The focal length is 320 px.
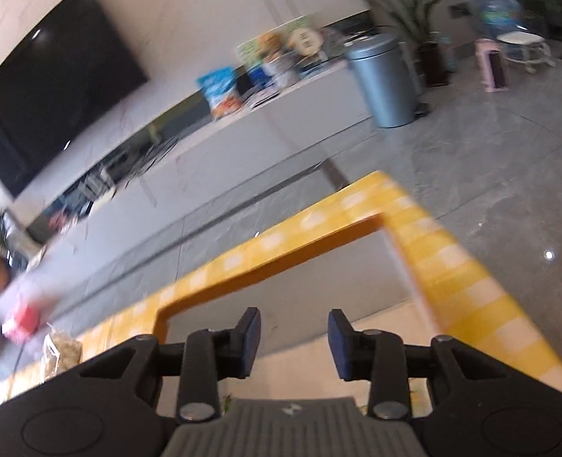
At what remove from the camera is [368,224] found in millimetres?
239

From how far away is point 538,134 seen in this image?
2.936 feet

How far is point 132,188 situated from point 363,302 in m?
1.540

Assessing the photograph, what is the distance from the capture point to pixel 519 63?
1290 millimetres

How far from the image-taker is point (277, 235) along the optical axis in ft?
1.521

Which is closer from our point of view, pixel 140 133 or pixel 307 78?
pixel 307 78

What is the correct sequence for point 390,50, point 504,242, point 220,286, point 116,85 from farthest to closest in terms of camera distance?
1. point 116,85
2. point 390,50
3. point 504,242
4. point 220,286

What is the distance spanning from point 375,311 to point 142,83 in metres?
1.582

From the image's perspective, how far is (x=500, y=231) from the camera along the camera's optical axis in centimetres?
74.1

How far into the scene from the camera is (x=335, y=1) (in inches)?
55.82

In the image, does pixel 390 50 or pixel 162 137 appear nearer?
pixel 390 50

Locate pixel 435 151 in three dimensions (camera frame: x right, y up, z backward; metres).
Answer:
(0.572, 0.292, -1.111)

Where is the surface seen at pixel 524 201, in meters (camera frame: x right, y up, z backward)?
(0.694, 0.084, -0.756)

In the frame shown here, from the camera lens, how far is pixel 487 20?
1368 millimetres

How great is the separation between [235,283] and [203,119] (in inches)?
63.59

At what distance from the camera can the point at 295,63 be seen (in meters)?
1.481

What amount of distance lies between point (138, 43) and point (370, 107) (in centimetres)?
120.6

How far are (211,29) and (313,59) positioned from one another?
54.4 centimetres

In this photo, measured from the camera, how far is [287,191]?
4.532 ft

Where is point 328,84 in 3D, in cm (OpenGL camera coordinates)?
(21.5, 67.2, -142.9)

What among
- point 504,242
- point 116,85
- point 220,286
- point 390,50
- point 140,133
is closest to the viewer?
point 220,286

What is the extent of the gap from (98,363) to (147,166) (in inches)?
67.89

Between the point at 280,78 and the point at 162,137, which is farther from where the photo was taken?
the point at 162,137
